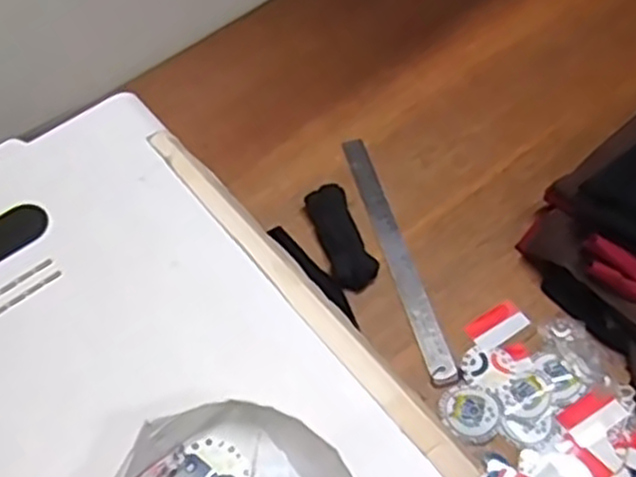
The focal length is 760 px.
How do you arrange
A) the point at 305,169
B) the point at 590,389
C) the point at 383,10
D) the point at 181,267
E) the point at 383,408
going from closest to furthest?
the point at 383,408, the point at 181,267, the point at 590,389, the point at 305,169, the point at 383,10

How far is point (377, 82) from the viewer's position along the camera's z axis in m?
1.010

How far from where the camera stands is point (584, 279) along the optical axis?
2.560 feet

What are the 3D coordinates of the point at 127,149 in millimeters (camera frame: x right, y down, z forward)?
(-180, -84, 722)

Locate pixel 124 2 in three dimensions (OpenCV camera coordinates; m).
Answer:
(-0.301, -0.367, 1.183)

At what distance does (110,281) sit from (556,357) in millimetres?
457

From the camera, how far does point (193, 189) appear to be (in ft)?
2.290

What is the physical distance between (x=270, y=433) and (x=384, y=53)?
2.041 feet

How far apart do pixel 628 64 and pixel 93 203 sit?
0.724 m

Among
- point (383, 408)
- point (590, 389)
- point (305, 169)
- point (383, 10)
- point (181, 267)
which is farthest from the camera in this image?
point (383, 10)

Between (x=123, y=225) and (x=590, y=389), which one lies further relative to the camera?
(x=590, y=389)

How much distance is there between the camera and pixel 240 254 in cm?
66.6

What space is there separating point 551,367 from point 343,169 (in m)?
0.333

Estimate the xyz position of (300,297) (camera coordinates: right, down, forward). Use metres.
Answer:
(-0.014, 0.051, 0.643)

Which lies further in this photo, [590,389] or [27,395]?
[590,389]

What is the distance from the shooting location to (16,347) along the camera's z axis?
2.059 ft

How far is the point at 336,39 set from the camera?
41.99 inches

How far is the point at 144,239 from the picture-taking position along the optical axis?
26.61 inches

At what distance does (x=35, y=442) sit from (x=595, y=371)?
54.0cm

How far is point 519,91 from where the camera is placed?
0.971m

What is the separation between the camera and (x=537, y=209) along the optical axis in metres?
0.877

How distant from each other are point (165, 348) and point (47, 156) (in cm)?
22.9

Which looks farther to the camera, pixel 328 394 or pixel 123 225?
pixel 123 225
